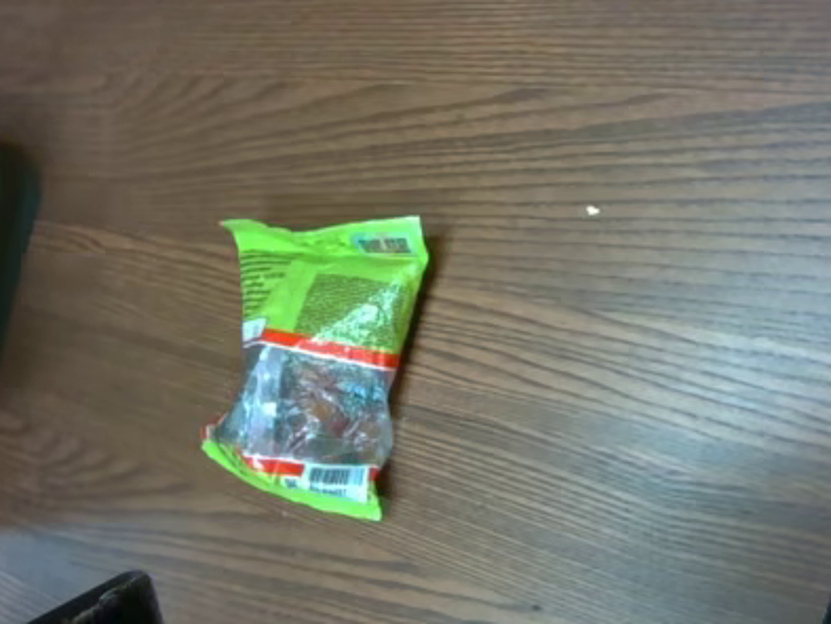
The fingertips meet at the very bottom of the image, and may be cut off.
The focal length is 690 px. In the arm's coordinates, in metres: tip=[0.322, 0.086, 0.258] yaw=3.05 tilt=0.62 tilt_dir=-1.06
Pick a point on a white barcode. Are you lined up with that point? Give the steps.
White barcode: at (332, 479)
Going straight down, the gripper lands at: (690, 467)
Gap right in the image ≈ -0.201 m
Gap up in the image ≈ -0.013 m
Image right, in the arm's axes = (cos(yaw), sin(yaw)) = (cos(3.05), sin(3.05)) = (-0.996, 0.091)
Image up, in the arm's axes = (-sin(yaw), cos(yaw)) = (-0.091, -0.996)
Move = gap right * image right + gap up * image up = -0.201 * (-0.996, 0.091) + (-0.013) * (-0.091, -0.996) = (0.201, -0.005) m
New position = tip + move = (0.322, 0.086) + (0.201, -0.005) = (0.523, 0.081) m
Distance to move = sqrt(0.201^2 + (-0.005)^2) = 0.201 m
Lined up (within 0.02 m)? 0.201 >= 0.02, so no
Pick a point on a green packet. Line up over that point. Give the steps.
Green packet: at (332, 279)
Going straight down, the gripper lands at: (690, 467)
Gap right in the image ≈ -0.198 m
Gap up in the image ≈ 0.103 m
Image right, in the arm's axes = (cos(yaw), sin(yaw)) = (cos(3.05), sin(3.05)) = (-0.996, 0.091)
Image up, in the arm's axes = (-sin(yaw), cos(yaw)) = (-0.091, -0.996)
Move = gap right * image right + gap up * image up = -0.198 * (-0.996, 0.091) + 0.103 * (-0.091, -0.996) = (0.188, -0.121) m
New position = tip + move = (0.322, 0.086) + (0.188, -0.121) = (0.510, -0.035) m
Distance to move = sqrt(0.188^2 + (-0.121)^2) = 0.224 m
Lined up before moving (within 0.02 m)? 0.224 >= 0.02, so no
